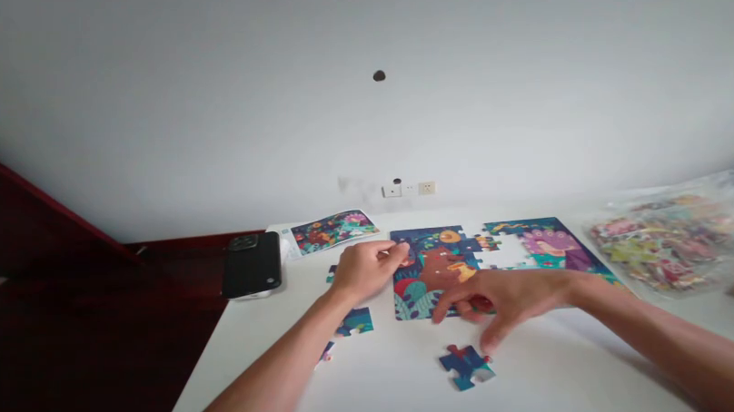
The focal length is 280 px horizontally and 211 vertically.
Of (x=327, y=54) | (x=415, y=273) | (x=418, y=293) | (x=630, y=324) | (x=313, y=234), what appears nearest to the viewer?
(x=630, y=324)

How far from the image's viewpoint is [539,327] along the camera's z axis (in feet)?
0.97

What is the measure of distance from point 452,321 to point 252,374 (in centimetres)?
23.3

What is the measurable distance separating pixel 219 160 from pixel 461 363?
6.404 feet

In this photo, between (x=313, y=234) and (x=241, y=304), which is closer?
(x=241, y=304)

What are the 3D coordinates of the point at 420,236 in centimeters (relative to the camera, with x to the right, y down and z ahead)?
(9.9, 7.5, 49.7)

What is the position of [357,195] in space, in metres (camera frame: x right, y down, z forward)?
(-0.041, -0.058, 1.467)

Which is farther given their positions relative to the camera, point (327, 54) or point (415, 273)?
point (327, 54)

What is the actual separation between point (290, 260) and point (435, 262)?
253 millimetres

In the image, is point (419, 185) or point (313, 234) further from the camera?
point (419, 185)

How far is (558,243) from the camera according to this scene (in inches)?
16.65

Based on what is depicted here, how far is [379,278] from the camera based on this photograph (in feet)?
1.13

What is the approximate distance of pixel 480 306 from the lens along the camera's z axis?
31.9 centimetres

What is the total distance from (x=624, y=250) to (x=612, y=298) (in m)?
0.20

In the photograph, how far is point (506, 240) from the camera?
450mm

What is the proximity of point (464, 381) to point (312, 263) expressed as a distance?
0.32m

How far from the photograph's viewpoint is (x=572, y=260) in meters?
0.38

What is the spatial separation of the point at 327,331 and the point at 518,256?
1.039 ft

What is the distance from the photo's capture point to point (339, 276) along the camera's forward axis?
14.48 inches

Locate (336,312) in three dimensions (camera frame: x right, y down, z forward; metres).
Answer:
(-0.036, 0.168, 0.316)

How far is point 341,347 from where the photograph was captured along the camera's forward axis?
1.039ft

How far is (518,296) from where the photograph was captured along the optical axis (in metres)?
0.26

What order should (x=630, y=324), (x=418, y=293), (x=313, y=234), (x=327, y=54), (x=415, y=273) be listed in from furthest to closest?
(x=327, y=54) > (x=313, y=234) > (x=415, y=273) > (x=418, y=293) > (x=630, y=324)
